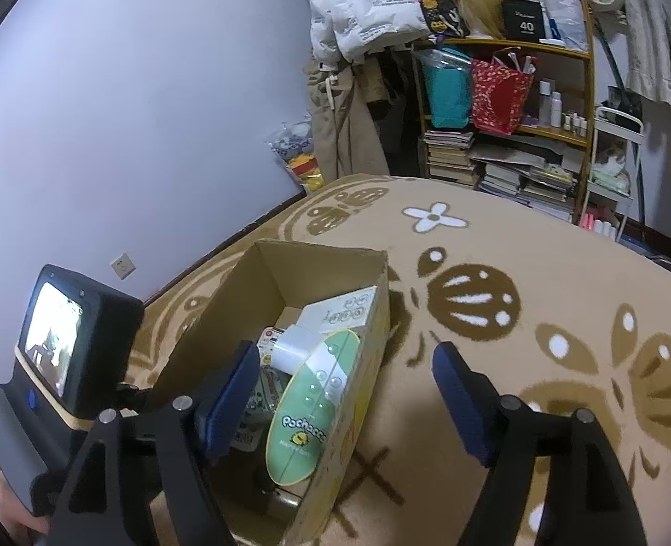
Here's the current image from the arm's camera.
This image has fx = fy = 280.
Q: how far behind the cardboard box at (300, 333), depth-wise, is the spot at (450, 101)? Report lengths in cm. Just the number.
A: 55.8
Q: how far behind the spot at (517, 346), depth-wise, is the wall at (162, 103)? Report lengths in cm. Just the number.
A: 56.0
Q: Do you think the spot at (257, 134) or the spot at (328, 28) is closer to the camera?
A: spot at (328, 28)
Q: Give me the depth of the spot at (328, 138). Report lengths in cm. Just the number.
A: 108.7
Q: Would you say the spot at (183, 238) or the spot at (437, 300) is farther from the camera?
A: spot at (183, 238)
